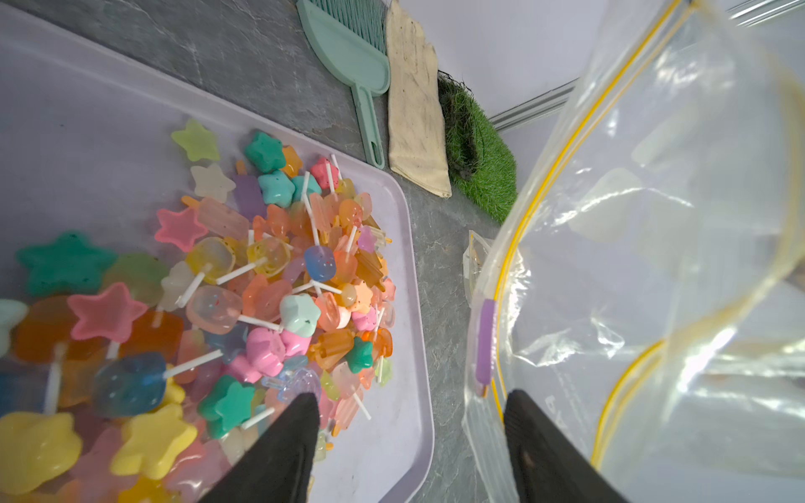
In this camera frame, is the tray located at (86, 108) above or below where the gripper is pointing, i.e. should it move up or down?
Answer: up
How far apart sideways are the gripper tips and the tray located at (86, 108), and in what direction? [centimeters] Use signs: + is right.
Answer: -13.8
In this image, is the beige cloth located at (414, 101) less than 20cm from the tips of the fingers?
Answer: no
State whether the candies located at (270, 279) appears left or right of the gripper.
Answer: left
